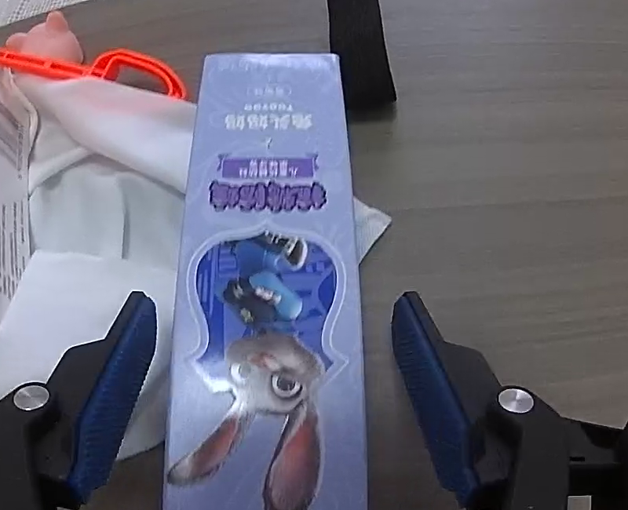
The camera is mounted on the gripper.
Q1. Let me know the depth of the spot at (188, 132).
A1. Around 7 in.

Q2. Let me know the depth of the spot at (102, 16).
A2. Around 9 in.

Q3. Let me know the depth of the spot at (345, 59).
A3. Around 6 in.

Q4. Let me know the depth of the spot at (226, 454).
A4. Around 4 in.

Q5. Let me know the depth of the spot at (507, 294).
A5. Around 5 in.

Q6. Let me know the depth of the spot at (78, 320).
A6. Around 5 in.

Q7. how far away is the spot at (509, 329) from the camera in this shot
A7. Around 5 in.

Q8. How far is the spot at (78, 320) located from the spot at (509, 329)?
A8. Around 5 in.

